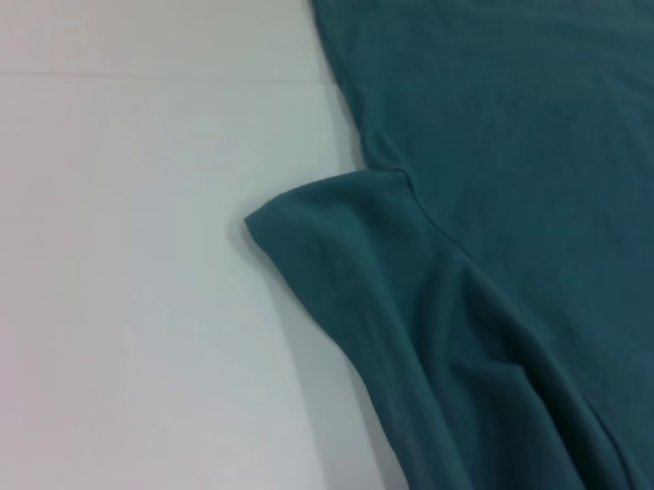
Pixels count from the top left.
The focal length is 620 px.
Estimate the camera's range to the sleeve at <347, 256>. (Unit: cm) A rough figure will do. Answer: 25 cm
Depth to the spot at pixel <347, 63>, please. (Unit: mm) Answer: 363 mm
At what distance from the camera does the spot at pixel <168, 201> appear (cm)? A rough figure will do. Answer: 27 cm
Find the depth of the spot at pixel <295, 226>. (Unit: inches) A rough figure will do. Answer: 10 in
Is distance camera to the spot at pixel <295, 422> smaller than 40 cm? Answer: yep
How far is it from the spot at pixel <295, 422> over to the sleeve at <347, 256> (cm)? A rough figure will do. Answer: 7 cm
